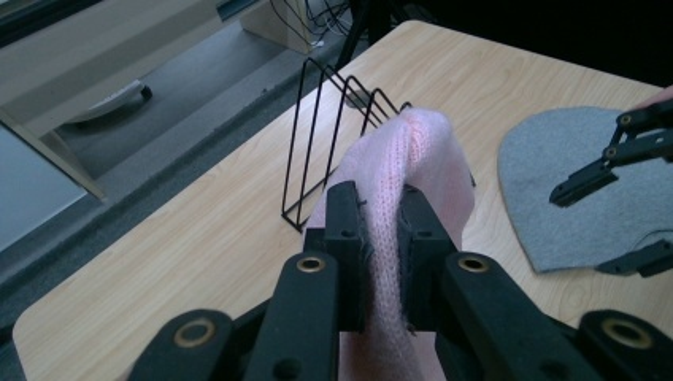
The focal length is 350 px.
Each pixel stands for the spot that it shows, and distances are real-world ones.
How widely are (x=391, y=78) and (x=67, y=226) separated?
134.4 centimetres

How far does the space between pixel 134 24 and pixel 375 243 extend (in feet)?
4.60

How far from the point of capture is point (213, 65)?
1.81 meters

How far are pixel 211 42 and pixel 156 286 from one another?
6.242 feet

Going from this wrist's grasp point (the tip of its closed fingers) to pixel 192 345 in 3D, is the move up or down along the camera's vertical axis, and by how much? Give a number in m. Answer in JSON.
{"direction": "down", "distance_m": 0.017}

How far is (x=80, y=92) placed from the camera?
114.2 centimetres

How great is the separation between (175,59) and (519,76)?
190.7 cm

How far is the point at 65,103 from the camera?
1129 millimetres

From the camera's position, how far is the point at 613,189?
0.39m

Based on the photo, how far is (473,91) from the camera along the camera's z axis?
535mm

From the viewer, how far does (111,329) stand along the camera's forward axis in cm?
38.9

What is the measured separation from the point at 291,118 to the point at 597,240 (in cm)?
43.7

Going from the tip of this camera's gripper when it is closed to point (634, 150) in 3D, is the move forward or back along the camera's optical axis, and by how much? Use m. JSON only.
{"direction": "forward", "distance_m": 0.101}

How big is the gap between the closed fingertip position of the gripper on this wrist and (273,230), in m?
0.34

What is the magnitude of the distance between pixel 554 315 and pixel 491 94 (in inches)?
13.06

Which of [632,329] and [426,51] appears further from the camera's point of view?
[426,51]

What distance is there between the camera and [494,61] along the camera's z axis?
57.2 cm

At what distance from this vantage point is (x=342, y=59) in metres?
1.49

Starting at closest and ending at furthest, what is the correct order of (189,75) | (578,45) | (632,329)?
1. (632,329)
2. (578,45)
3. (189,75)

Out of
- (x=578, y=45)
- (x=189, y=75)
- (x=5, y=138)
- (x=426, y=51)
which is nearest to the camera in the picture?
(x=426, y=51)

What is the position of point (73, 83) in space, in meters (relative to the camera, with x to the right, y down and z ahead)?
(-0.859, -0.350, 1.114)

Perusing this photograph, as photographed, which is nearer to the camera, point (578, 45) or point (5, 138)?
point (5, 138)

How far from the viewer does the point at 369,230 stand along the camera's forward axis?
9.1 cm

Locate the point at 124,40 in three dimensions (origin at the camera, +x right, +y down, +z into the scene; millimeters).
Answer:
(-722, -510, 1160)

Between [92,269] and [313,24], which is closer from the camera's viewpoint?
[92,269]

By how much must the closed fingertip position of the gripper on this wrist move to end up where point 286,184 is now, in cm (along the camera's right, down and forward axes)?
(-7.3, -1.4, 32.1)

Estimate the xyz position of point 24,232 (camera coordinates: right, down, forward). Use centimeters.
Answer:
(-109.8, 14.8, 120.1)
